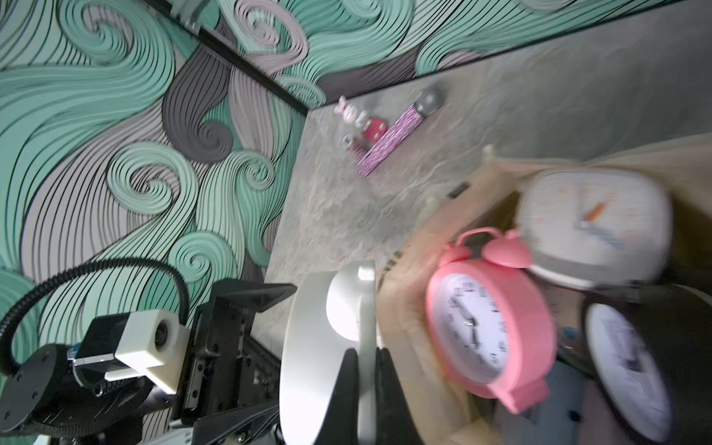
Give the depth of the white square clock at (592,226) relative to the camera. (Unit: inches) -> 7.6 in
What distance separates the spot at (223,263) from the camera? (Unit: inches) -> 30.0 in
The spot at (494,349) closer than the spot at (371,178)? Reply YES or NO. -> YES
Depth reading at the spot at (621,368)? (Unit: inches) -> 6.6 in
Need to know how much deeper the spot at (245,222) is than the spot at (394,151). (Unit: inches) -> 8.4 in
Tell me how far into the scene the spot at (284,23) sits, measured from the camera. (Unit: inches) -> 22.7 in
